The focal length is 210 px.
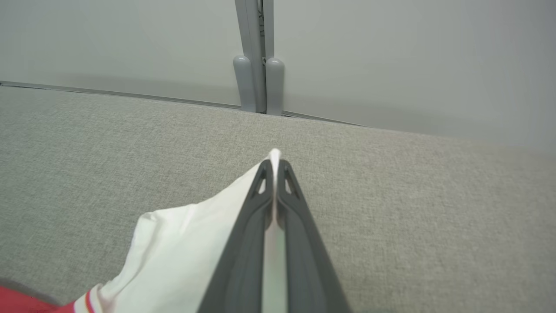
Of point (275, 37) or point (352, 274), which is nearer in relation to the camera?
point (352, 274)

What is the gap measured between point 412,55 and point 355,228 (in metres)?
0.362

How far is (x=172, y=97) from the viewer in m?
0.581

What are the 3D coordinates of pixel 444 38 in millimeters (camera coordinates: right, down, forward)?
(271, -186, 331)

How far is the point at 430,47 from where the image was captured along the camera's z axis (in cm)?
34.9

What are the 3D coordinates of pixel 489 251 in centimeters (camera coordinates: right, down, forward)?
(15.3, 7.1, 14.5)

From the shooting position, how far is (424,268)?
138 millimetres

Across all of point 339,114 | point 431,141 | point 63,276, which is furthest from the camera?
point 339,114

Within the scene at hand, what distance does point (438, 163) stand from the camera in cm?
19.0

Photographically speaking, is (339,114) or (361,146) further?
(339,114)

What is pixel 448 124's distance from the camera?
0.490 metres

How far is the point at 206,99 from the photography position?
0.569 metres

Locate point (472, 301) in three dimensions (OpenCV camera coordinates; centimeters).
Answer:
(12.6, 9.5, 12.8)

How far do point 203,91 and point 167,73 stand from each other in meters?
0.091

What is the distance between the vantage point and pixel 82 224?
147 millimetres

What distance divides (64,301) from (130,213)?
0.062 m

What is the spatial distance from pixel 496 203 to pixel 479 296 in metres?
0.080

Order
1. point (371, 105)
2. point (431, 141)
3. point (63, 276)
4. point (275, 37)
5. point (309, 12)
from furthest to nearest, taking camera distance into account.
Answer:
1. point (371, 105)
2. point (275, 37)
3. point (309, 12)
4. point (431, 141)
5. point (63, 276)

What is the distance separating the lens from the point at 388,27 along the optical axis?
33.6cm

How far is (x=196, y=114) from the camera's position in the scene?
220 millimetres

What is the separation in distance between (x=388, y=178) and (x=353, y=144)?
0.043 meters

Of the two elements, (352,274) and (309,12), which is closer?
(352,274)

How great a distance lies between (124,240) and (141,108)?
0.138m
